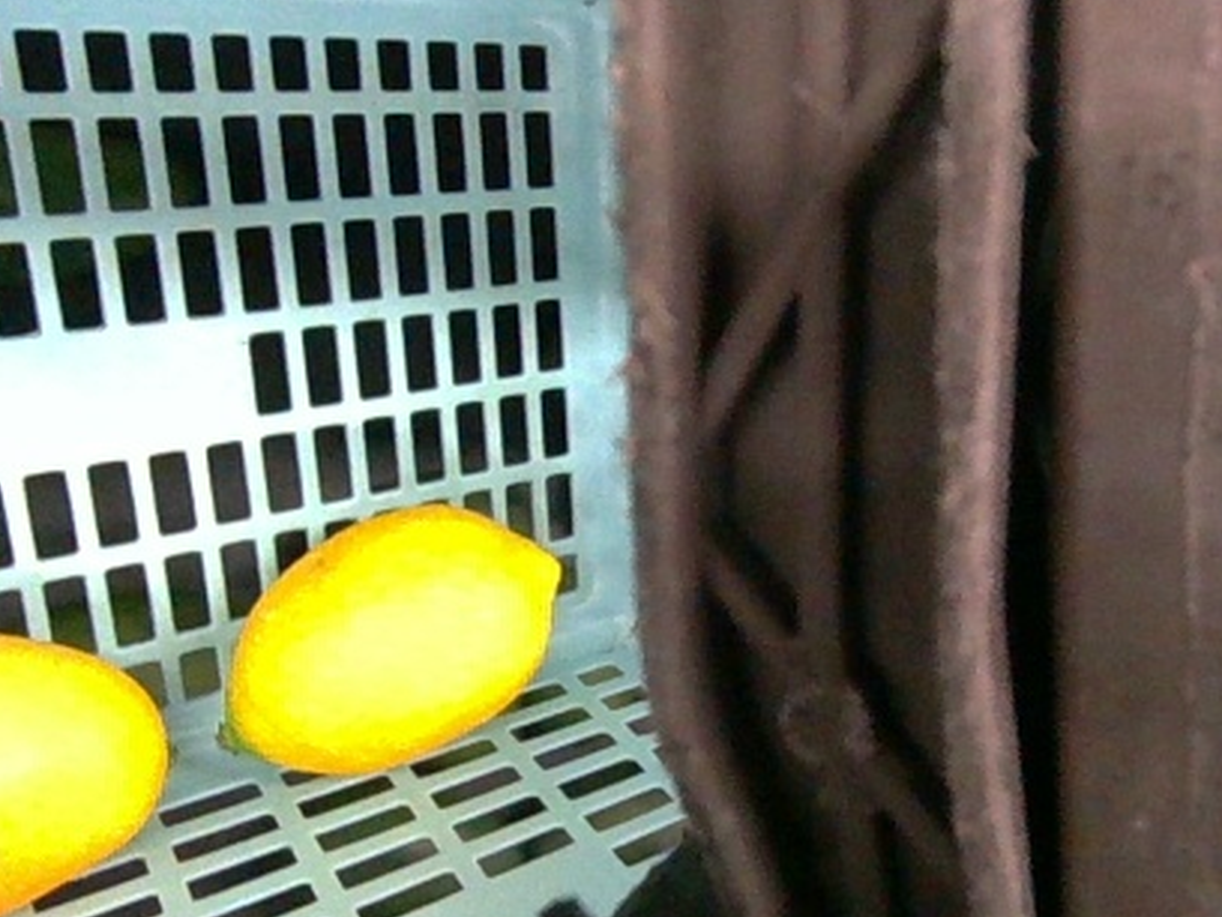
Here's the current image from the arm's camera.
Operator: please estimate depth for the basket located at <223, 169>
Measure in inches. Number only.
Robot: 11.5
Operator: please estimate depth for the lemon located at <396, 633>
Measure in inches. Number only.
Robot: 11.4
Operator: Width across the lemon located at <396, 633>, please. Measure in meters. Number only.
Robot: 0.076
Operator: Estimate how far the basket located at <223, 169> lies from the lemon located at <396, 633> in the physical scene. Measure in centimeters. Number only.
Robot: 12.2
